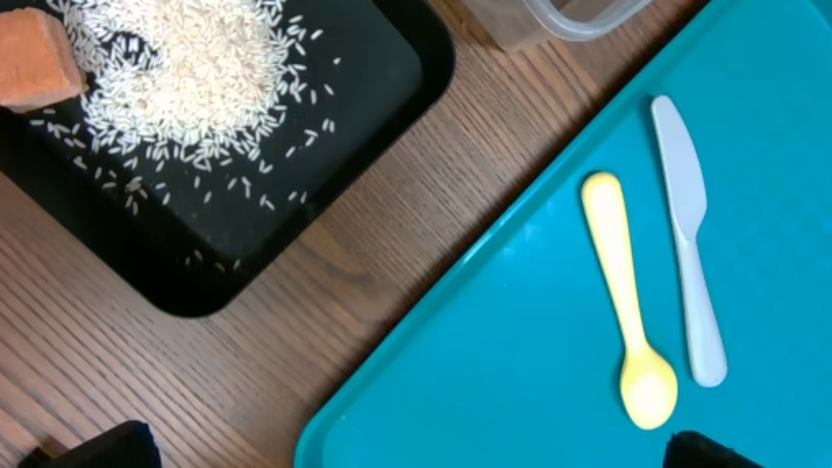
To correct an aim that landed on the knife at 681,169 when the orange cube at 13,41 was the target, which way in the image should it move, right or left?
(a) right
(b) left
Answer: b
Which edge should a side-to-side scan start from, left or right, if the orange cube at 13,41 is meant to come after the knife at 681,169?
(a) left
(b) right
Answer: b
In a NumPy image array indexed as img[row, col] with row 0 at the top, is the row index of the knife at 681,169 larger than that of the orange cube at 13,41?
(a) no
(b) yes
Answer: b
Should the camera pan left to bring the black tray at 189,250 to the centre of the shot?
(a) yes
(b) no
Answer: a
